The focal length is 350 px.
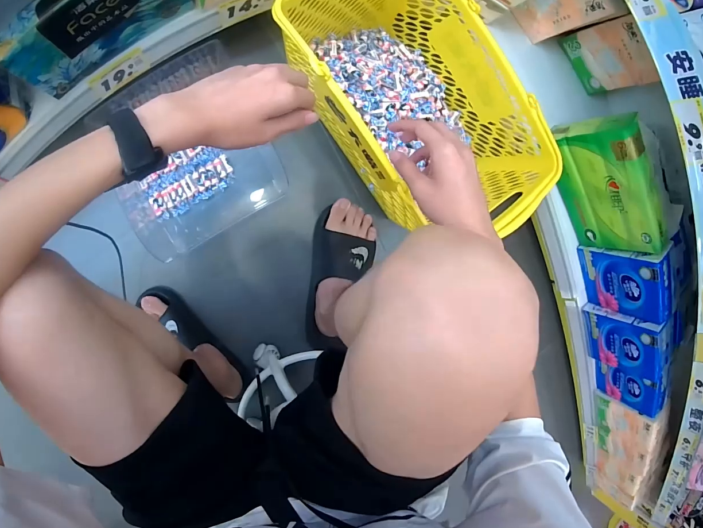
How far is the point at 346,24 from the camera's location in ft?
1.80

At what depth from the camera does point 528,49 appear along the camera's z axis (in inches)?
23.98

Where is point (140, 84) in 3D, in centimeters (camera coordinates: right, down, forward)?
(-39.7, -34.9, 52.0)

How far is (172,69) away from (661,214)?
38.17 inches

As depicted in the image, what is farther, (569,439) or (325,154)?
(569,439)

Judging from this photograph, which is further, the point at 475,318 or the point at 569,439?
the point at 569,439

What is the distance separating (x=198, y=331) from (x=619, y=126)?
2.839 ft

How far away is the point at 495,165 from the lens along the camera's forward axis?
0.64 meters

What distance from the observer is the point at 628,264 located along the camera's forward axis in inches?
22.04

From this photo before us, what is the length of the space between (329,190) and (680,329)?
0.88m

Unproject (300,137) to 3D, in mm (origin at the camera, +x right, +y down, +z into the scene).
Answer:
(-98, -246, 652)

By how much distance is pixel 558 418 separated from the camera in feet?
3.38

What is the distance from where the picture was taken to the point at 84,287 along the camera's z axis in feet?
0.80

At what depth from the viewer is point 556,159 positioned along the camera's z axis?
1.696ft

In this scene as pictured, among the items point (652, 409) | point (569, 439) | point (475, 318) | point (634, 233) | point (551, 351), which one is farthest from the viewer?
point (569, 439)

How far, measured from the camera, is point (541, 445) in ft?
0.92

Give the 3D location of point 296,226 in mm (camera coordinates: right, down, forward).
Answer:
(-105, -72, 668)

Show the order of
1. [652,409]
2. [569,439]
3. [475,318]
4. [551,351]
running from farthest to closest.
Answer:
[569,439], [551,351], [652,409], [475,318]

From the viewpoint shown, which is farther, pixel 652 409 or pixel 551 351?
pixel 551 351

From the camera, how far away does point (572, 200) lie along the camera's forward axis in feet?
2.09

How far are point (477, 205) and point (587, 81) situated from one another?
644mm

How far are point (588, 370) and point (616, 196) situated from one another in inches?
20.47

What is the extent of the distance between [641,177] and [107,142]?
28.72 inches
